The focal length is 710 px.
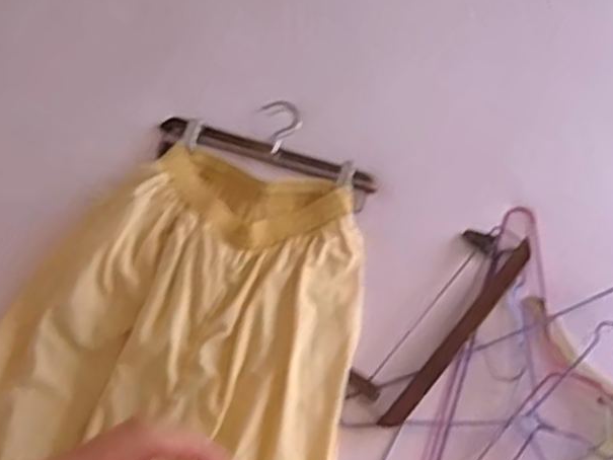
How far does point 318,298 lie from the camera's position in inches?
35.38

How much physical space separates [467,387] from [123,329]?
43.1cm

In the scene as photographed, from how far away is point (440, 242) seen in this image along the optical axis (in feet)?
3.147

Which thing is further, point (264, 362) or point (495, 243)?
point (495, 243)

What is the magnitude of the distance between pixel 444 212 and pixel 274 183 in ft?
0.777

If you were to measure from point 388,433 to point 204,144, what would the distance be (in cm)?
46.0

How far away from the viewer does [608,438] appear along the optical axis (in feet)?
2.748

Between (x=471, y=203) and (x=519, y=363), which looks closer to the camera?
(x=519, y=363)

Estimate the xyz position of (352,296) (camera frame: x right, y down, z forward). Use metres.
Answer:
(0.059, 0.086, 0.915)

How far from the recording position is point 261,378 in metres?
0.850

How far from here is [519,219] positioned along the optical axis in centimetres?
96.9

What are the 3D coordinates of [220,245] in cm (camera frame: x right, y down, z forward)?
(-11.1, 2.1, 92.2)

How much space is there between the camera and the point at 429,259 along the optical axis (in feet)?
3.121

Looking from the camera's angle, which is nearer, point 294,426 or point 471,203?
point 294,426

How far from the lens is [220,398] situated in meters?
0.838

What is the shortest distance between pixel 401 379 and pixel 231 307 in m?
0.228

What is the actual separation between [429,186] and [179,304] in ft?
1.259

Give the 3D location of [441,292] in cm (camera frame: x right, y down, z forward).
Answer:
(17.4, 8.1, 92.2)

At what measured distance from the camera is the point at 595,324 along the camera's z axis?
2.917ft

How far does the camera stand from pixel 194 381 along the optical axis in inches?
33.28

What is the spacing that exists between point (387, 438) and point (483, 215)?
326 mm
